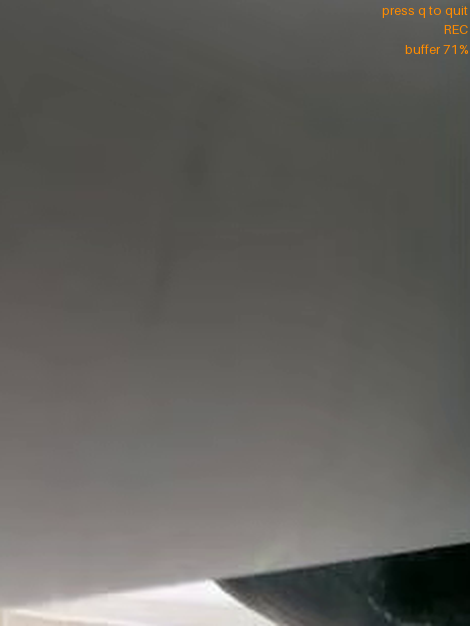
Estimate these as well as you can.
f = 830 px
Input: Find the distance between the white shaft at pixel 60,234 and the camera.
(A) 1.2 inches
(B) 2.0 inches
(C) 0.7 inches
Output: (B) 2.0 inches
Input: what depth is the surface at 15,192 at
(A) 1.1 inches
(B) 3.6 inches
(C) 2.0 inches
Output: (C) 2.0 inches
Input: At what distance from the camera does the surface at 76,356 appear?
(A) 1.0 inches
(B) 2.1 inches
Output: (B) 2.1 inches
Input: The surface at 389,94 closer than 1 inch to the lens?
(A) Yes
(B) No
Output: (B) No
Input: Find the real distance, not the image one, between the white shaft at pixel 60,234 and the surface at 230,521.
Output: 1.1 inches
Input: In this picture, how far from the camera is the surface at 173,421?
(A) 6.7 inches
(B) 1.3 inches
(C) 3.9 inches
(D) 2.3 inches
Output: (D) 2.3 inches
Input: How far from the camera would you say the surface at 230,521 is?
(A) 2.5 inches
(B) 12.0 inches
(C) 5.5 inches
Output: (A) 2.5 inches
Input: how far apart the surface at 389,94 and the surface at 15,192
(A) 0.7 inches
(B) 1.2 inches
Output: (B) 1.2 inches
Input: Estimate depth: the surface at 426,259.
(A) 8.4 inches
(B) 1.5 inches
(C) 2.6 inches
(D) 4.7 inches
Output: (C) 2.6 inches
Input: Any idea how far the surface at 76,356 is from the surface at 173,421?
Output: 0.4 inches
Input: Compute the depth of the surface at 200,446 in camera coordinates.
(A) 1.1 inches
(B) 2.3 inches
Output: (B) 2.3 inches
